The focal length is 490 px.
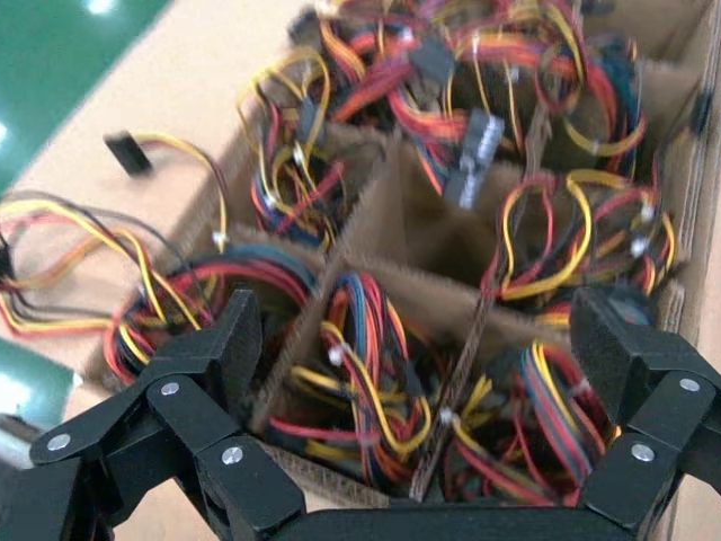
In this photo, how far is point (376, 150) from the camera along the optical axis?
0.985 feet

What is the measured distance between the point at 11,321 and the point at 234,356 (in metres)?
0.197

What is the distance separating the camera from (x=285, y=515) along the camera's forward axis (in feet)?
0.242

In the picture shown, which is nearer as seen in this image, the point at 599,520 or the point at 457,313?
the point at 599,520

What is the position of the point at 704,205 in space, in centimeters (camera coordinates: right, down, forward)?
(17.4, -3.3, 23.9)

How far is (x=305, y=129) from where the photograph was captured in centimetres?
30.6

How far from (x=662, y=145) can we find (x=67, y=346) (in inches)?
13.58

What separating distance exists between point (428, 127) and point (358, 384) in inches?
6.17

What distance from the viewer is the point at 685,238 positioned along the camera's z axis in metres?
0.237

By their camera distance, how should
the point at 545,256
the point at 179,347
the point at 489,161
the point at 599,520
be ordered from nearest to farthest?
the point at 599,520 < the point at 179,347 < the point at 545,256 < the point at 489,161

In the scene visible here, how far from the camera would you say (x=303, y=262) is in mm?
271

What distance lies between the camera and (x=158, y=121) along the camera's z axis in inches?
12.29

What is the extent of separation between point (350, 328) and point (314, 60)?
0.576 ft

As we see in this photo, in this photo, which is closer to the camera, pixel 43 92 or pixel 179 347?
pixel 179 347

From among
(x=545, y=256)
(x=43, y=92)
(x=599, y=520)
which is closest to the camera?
(x=599, y=520)

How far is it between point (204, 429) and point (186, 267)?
16.5 cm

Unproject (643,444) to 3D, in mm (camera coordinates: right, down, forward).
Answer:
(50, 31, 83)

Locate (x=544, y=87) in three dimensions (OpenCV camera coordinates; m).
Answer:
(0.101, -0.100, 0.263)

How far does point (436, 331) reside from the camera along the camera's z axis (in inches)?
11.33

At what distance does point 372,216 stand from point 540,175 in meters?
0.098

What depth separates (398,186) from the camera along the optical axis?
32.1 cm

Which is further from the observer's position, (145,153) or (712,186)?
(145,153)

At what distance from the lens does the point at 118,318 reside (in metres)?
0.250
